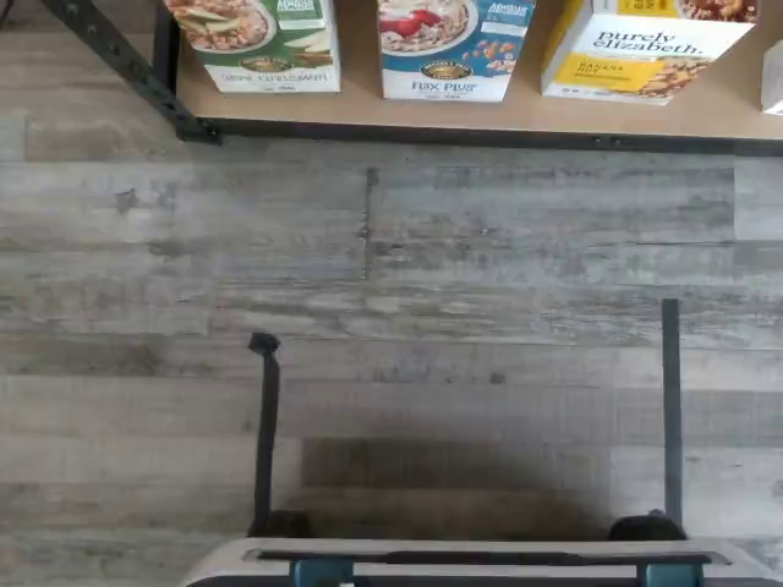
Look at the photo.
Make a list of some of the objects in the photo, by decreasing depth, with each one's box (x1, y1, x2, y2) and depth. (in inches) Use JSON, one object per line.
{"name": "blue cereal box", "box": [378, 0, 535, 102], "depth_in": 26.1}
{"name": "white box", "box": [165, 0, 340, 93], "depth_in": 25.9}
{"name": "yellow cereal box", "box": [542, 0, 760, 105], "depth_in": 25.5}

